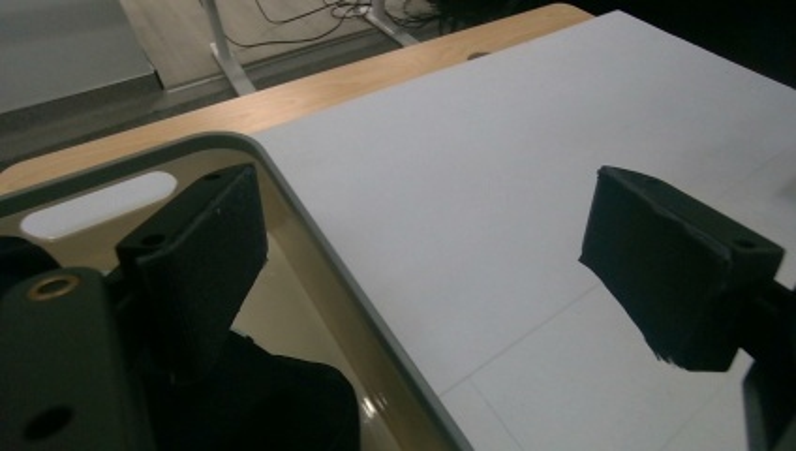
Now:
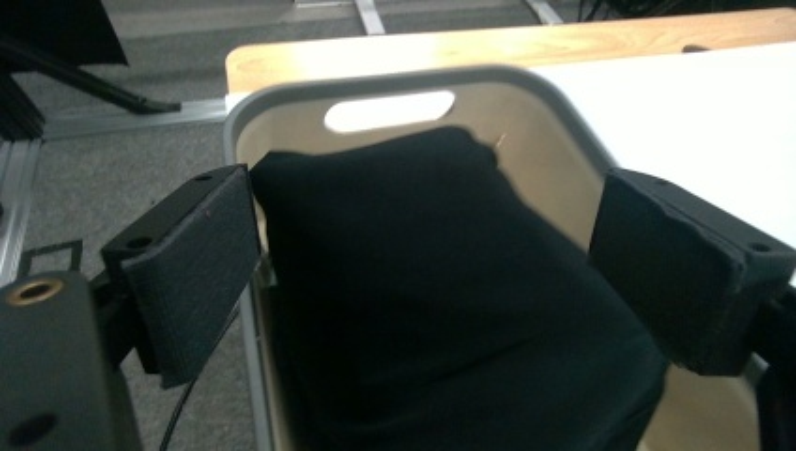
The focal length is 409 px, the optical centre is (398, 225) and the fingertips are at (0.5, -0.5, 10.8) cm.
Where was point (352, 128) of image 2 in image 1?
[69, 231]
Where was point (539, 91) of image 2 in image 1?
[250, 147]
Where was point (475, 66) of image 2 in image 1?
[175, 141]
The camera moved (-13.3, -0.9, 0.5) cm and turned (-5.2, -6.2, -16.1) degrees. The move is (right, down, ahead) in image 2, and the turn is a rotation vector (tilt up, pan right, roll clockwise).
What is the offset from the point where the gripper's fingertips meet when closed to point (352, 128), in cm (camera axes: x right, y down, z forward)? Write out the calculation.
In image 1: (69, 231)
Lens distortion: small
Corrected for the turn = (69, 231) rotated by (5.2, 6.2, 16.1) degrees = (148, 115)
Parallax in x = 148 - 352 = -204 px
Pixels from centre = 148 - 398 = -250 px
Depth = (focal length * move right - pixels from centre * move ahead) / parallax = (409 * (-13.3) - (-250) * 0.5) / (-204) = (-5439.7 - (-125)) / (-204) = -5314.7 / (-204) = 26.1 cm
Right of the camera = (x - centre x) * depth / focal length = (352 - 398) * 26.1 / 409 = -2.9 cm
Down from the camera = (y - centre y) * depth / focal length = (128 - 225) * 26.1 / 409 = -6.2 cm
From the fingertips = (right, down, depth) - fingertips = (-2.9, -6.2, 26.1) - (0.5, -0.5, 10.8) = (-3.4, -5.7, 15.3) cm
Between the fingers? no
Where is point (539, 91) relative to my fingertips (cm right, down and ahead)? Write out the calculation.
In image 1: (250, 147)
Lens distortion: small
Corrected for the turn = (250, 147) rotated by (5.2, 6.2, 16.1) degrees = (327, 79)
Parallax in x = 327 - 539 = -212 px
Pixels from centre = 327 - 398 = -71 px
Depth = (focal length * move right - pixels from centre * move ahead) / parallax = (409 * (-13.3) - (-71) * 0.5) / (-212) = (-5439.7 - (-35.5)) / (-212) = -5404.2 / (-212) = 25.5 cm
Right of the camera: about 8.9 cm
Down from the camera: about -8.5 cm
From the fingertips = (right, down, depth) - fingertips = (8.9, -8.5, 25.5) - (0.5, -0.5, 10.8) = (8.4, -8.0, 14.7) cm
Between the fingers? no
